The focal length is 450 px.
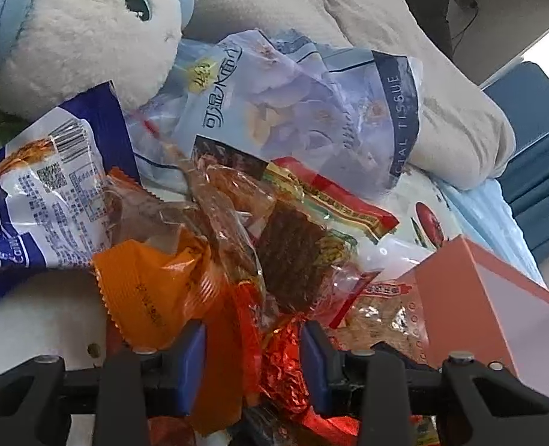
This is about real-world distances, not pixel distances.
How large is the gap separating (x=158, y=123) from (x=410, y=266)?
19.8cm

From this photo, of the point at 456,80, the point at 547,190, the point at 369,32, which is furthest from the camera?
the point at 547,190

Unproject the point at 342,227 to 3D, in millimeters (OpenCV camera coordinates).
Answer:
(40, 3, 267)

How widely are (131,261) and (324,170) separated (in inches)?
7.68

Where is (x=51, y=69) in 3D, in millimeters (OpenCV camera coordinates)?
(-106, -74, 187)

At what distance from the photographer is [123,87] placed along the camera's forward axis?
0.718ft

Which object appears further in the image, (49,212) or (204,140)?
(204,140)

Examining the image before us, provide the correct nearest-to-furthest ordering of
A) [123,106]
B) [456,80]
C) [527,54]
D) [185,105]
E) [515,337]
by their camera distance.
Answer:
[123,106] → [185,105] → [515,337] → [456,80] → [527,54]

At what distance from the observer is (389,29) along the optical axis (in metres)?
0.705

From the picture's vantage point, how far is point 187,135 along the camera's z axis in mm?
276

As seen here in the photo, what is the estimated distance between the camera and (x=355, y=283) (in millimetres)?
258

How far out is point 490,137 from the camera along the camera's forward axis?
0.783m

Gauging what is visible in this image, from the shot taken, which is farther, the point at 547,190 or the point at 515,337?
the point at 547,190

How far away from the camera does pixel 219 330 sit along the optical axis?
160mm

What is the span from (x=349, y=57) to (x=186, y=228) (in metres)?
0.240

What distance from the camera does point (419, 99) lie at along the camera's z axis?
349mm

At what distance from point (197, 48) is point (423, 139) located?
16.28 inches

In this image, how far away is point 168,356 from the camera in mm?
103

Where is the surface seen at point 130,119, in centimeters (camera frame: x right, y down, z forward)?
(-8.3, -6.1, 24.8)

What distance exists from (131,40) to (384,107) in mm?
207

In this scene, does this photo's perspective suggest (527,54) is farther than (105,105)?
Yes

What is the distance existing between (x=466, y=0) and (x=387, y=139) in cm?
204.9

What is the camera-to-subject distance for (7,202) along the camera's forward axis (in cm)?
17.0
